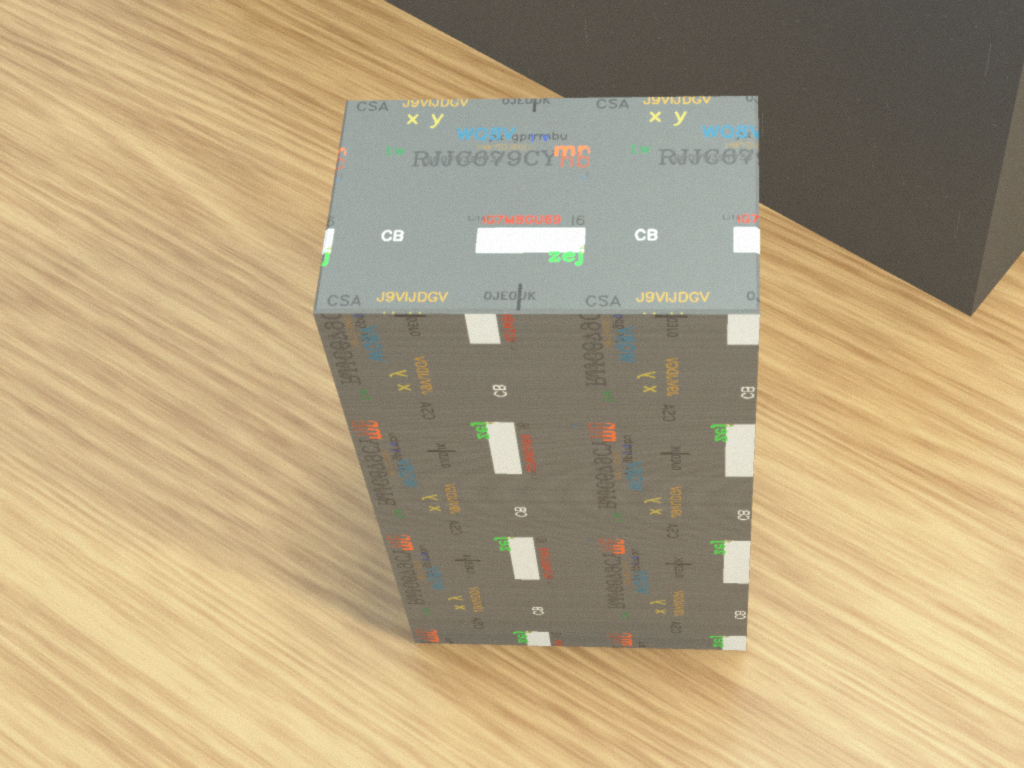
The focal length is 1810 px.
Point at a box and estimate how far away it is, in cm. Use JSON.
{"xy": [552, 361], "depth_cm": 40.0}
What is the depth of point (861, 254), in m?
0.590
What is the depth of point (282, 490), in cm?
56.2
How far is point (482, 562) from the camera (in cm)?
48.3
